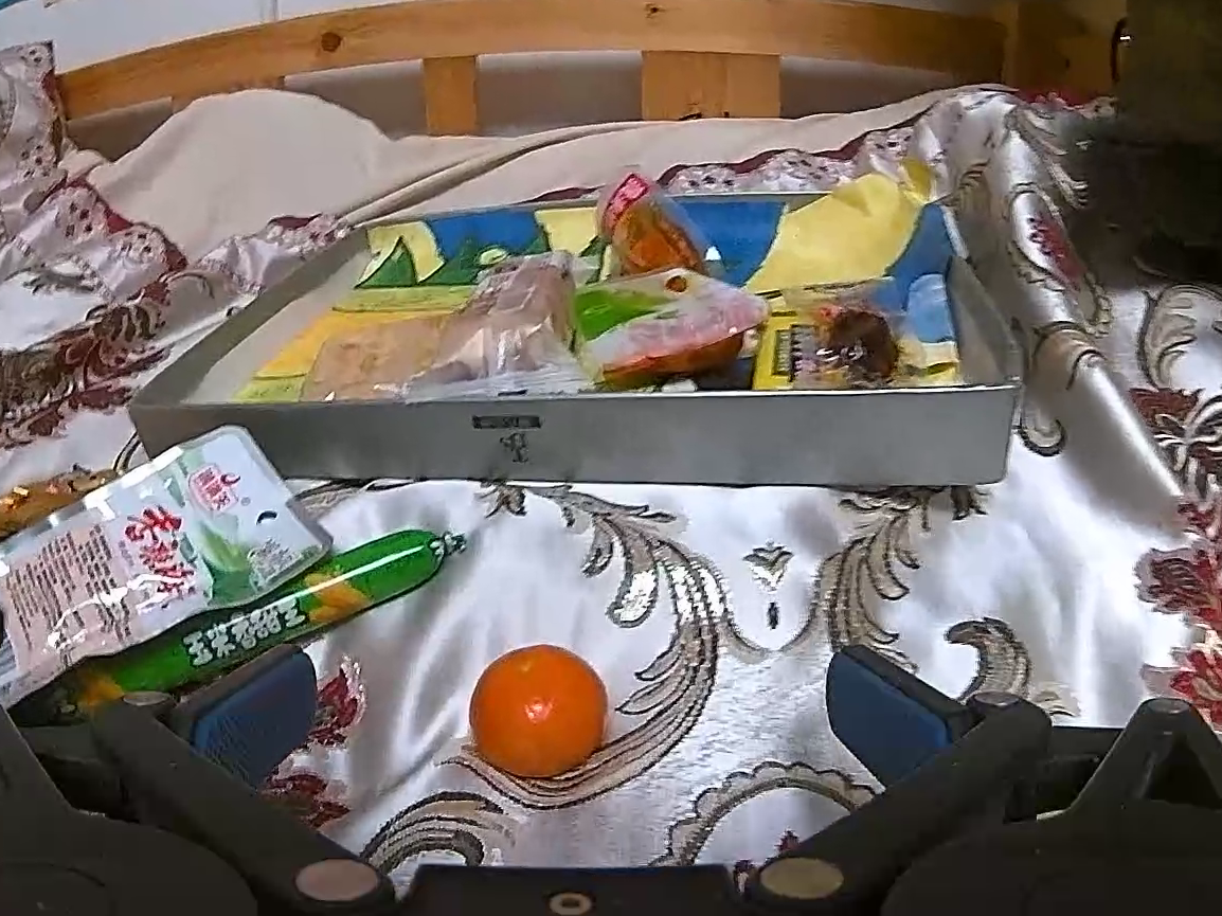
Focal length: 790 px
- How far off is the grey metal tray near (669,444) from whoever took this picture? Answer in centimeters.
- The distance between the lens and the grey metal tray near (669,444) is 25.4 cm.
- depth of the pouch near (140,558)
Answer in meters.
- In this image, the depth of the pouch near (140,558) is roughly 0.239 m.
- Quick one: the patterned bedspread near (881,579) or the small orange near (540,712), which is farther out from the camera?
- Of the small orange near (540,712) and the patterned bedspread near (881,579), the one farther from the camera is the patterned bedspread.
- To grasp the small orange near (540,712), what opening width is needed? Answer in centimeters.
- A grasp on the small orange near (540,712) requires a jaw opening of about 3.4 cm.
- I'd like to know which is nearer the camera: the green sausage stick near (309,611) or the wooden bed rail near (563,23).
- In the depth comparison of the green sausage stick near (309,611) and the wooden bed rail near (563,23), the closer one is the green sausage stick.
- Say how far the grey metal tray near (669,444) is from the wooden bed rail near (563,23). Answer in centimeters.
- A string stretched from the grey metal tray near (669,444) to the wooden bed rail near (563,23) would measure 50.2 cm.
